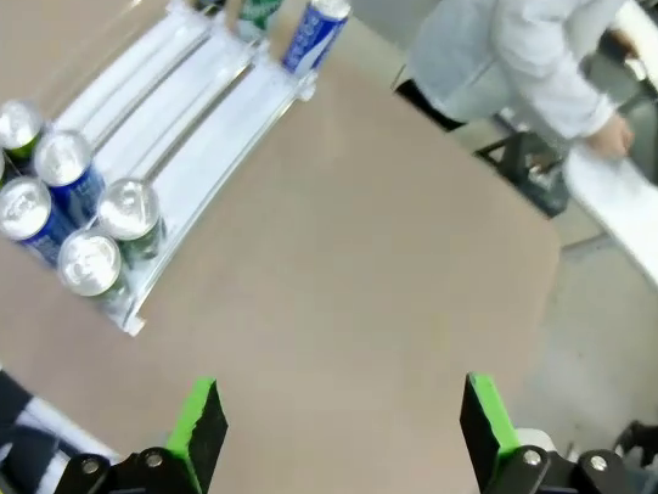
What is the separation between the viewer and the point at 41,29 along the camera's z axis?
0.46m

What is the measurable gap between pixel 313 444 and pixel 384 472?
0.10 meters

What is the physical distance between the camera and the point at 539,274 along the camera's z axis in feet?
2.08

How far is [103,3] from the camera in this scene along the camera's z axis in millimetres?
500

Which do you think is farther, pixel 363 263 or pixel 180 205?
pixel 363 263

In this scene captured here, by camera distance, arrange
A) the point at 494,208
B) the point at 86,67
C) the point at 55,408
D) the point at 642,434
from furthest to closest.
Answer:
the point at 642,434 → the point at 494,208 → the point at 86,67 → the point at 55,408

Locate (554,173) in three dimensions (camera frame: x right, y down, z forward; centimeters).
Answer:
(75.3, -24.9, 134.2)

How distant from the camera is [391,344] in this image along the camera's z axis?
1.716 ft

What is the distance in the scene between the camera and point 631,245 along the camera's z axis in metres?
0.76

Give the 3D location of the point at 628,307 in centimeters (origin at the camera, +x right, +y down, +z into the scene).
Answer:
(161.0, 32.9, 199.6)

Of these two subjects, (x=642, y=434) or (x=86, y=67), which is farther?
(x=642, y=434)

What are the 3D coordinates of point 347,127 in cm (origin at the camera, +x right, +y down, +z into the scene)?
(2.3, -16.0, 57.6)

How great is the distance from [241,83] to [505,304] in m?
0.47

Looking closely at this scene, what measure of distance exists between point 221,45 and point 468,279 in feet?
1.51

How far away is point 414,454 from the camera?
0.50 metres

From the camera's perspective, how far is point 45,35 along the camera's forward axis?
0.46 metres

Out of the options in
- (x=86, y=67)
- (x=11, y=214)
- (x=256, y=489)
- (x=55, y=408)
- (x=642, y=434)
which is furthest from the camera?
(x=642, y=434)

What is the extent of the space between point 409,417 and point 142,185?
0.40 metres

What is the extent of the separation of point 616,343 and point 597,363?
19.1 cm

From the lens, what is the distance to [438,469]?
505 mm

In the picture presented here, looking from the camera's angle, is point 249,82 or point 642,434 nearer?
point 249,82

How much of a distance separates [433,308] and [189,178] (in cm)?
34.0

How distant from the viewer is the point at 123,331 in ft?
1.40
